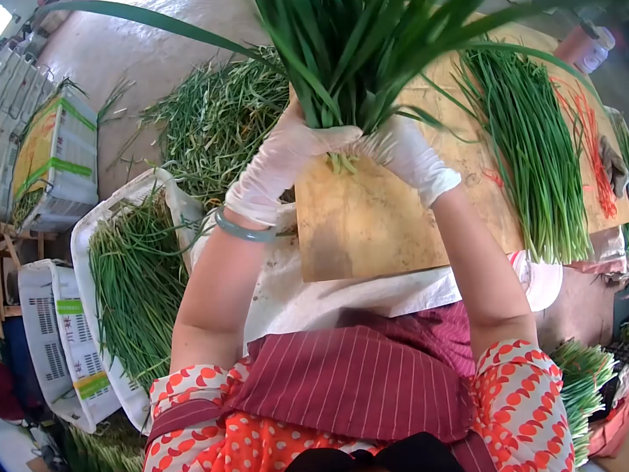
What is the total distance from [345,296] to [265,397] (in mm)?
191

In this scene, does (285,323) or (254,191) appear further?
(285,323)

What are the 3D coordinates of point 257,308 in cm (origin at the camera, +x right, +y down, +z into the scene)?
(-9.3, 11.6, 41.2)

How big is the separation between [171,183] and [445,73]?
2.074 ft

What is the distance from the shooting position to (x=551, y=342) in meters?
0.70

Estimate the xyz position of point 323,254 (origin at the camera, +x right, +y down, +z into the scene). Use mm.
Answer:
(13, 26, 378)

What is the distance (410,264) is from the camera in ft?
1.21

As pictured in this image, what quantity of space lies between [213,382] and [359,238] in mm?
267

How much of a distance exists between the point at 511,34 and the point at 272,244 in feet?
2.61

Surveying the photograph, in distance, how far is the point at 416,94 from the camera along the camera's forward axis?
0.40 metres

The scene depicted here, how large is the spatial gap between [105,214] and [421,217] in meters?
0.79

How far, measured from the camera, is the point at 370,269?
0.37 metres

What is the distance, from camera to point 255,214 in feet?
0.84

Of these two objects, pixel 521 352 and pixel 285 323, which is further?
pixel 285 323

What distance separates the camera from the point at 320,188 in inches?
15.33

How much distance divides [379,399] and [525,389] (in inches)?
5.16

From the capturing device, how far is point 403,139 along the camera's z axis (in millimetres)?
238

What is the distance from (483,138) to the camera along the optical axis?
37.9 centimetres

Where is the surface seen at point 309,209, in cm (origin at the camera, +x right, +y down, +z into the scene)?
(-0.8, -3.8, 38.7)

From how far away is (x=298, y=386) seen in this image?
0.657 ft
